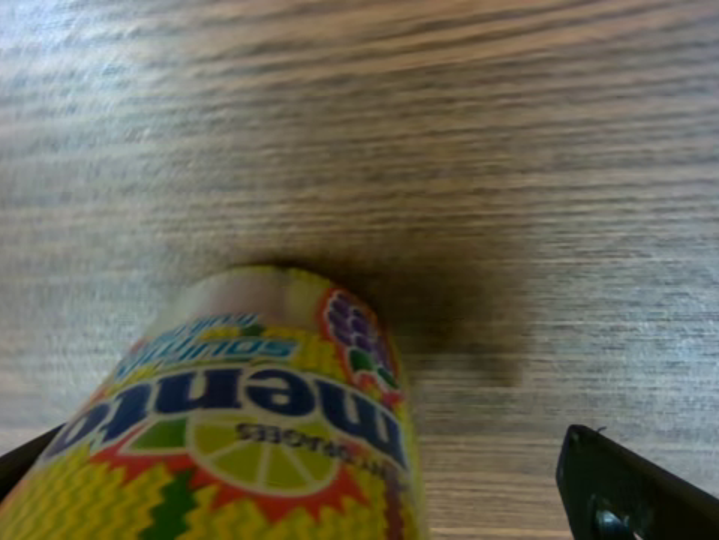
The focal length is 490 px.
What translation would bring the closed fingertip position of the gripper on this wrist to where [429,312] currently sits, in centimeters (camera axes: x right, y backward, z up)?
(2.2, -1.0, 2.5)

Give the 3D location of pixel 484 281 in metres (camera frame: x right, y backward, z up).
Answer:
(0.025, -0.101, -0.002)

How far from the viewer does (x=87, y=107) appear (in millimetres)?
90

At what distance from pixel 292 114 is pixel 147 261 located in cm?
4.7

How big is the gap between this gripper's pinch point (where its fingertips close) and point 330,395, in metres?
0.030

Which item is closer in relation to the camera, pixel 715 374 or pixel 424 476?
pixel 715 374

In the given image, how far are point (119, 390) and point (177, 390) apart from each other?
0.011m

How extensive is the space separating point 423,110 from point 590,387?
0.072m

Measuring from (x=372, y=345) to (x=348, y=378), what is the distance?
1.6 centimetres

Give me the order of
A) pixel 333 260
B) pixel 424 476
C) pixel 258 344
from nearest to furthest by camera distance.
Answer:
pixel 258 344
pixel 333 260
pixel 424 476

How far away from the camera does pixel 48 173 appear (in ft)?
0.318

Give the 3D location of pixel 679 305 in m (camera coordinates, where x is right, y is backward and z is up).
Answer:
(0.063, -0.100, -0.007)

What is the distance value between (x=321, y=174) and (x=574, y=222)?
4.9cm

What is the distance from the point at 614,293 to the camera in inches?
3.94

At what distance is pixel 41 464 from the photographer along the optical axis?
5.8cm

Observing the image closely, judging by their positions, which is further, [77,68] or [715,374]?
[715,374]

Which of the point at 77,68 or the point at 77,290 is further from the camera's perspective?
the point at 77,290

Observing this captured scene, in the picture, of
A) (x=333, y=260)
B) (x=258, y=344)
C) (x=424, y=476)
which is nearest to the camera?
(x=258, y=344)

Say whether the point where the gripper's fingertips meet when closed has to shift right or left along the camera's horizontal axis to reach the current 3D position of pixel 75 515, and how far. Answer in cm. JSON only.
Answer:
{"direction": "left", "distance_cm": 2.2}

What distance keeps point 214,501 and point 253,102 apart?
0.067 m

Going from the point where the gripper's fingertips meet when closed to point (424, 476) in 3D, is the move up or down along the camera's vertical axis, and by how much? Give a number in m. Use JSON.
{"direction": "down", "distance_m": 0.019}

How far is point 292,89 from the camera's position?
0.086 m

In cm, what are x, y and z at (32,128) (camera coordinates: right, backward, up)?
(-6.6, -9.2, 2.9)

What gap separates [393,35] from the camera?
8.1cm

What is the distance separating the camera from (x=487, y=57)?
0.082 metres

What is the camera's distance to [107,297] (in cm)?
11.0

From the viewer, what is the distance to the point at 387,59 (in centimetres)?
8.3
